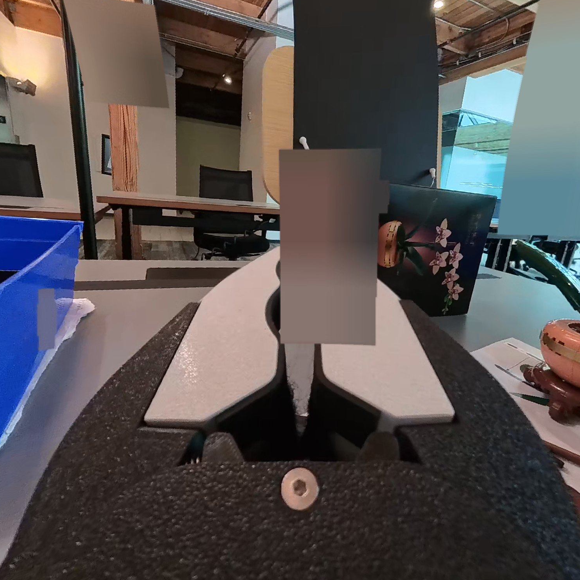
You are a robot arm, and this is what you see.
What is the direct line distance between pixel (307,13) and pixel (321,55)?
A) 0.8 inches
B) 1.4 inches
C) 4.2 inches
D) 2.4 inches

D

what depth is pixel (321,55) at
A) 35.7 inches
B) 9.0 inches
C) 17.9 inches
D) 71.0 inches

C

Say whether pixel (307,13) is located less than 30 inches from the camera that shot this.
A) No
B) Yes

B

What is the distance between the camera and pixel (157,233)?
A) 107.6 inches
B) 579.4 inches
C) 188.6 inches
D) 330.6 inches

C

Quick one: depth of pixel (141,577)?
A) 3.1 inches
B) 1.8 inches

B

